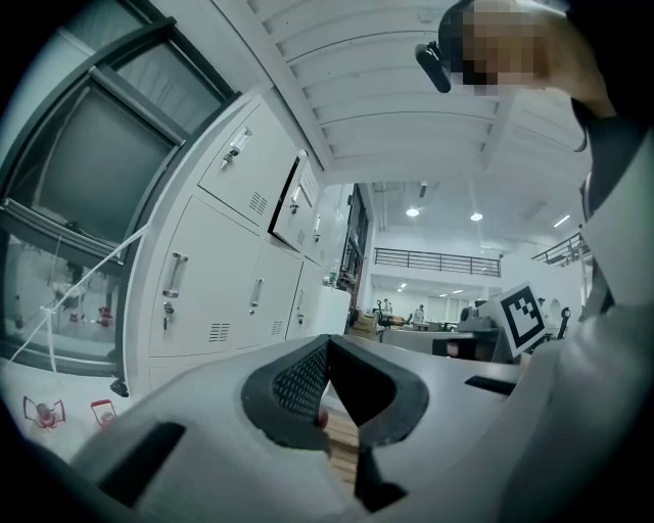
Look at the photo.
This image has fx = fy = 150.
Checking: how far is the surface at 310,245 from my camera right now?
approximately 86.1 centimetres
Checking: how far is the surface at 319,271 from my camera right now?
approximately 99.5 centimetres
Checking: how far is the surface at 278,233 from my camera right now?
approximately 57.0 centimetres
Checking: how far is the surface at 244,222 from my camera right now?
approximately 46.6 centimetres
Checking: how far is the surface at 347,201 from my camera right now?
approximately 281.1 centimetres
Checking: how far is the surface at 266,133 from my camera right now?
approximately 47.1 centimetres
